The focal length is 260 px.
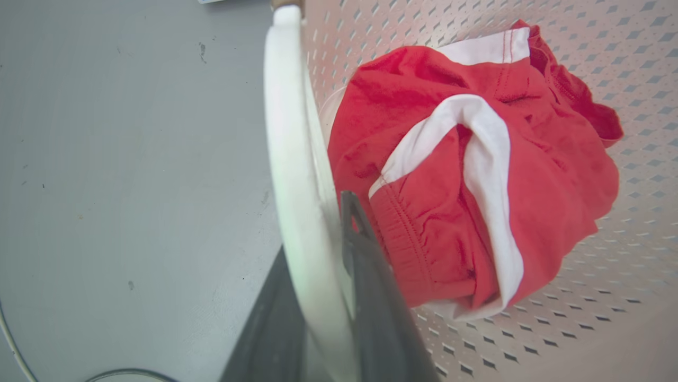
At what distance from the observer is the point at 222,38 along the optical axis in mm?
486

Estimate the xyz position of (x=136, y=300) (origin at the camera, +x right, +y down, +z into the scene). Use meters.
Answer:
(-0.313, 0.184, 0.393)

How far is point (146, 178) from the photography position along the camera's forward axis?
0.447 m

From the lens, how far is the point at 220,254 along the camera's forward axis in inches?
15.52

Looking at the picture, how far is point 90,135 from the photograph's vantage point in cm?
44.8

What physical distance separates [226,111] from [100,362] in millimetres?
421

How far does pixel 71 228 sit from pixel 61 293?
108mm

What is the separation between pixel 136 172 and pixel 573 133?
23.41 inches

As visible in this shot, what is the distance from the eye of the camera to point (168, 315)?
0.374 m

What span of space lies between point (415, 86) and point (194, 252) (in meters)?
0.417

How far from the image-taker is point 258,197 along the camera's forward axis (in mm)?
421

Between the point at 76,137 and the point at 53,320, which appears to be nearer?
the point at 53,320

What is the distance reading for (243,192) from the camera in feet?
1.446

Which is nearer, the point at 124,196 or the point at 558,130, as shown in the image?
the point at 558,130

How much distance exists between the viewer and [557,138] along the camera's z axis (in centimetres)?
19.7

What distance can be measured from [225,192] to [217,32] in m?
0.308

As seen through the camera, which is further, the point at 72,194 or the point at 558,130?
the point at 72,194

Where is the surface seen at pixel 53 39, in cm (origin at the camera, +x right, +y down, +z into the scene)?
(-54.8, -27.7, 46.3)

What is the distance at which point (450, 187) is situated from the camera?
0.545 ft

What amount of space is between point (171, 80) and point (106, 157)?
179mm

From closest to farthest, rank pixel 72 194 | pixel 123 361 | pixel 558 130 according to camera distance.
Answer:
1. pixel 558 130
2. pixel 123 361
3. pixel 72 194

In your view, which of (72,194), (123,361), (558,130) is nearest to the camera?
(558,130)

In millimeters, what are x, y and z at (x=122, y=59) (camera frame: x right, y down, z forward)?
(-402, -230, 468)
